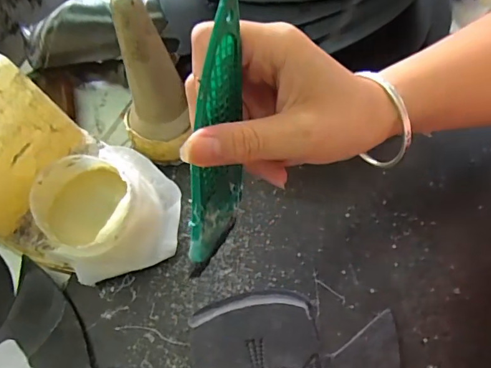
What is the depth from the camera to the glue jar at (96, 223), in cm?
32.8
